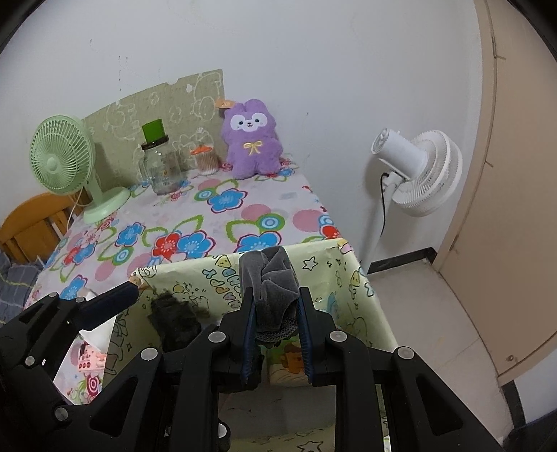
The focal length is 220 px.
Operator: Which sits further from the lens, the spot at (x=415, y=253) or the spot at (x=300, y=53)? Reply in plain English.
Robot: When the spot at (x=300, y=53) and the spot at (x=415, y=253) are compared by camera distance, the farther is the spot at (x=415, y=253).
Operator: How far is the spot at (x=190, y=72) from where the picture was taken? Roughly is fine. Reply in plain English.
Robot: The spot at (x=190, y=72) has a depth from the camera of 46 cm.
Operator: Checking: how far is the spot at (x=307, y=187) from my camera right now? Roughly is fine. Reply in plain English.
Robot: Along the camera's viewing axis, the spot at (x=307, y=187) is 46 cm out.
Operator: Let me check the distance from the spot at (x=206, y=336) to the spot at (x=190, y=72). Roughly is fine. Reply in plain English.
Robot: A string stretched from the spot at (x=206, y=336) to the spot at (x=190, y=72) would measure 63 cm.
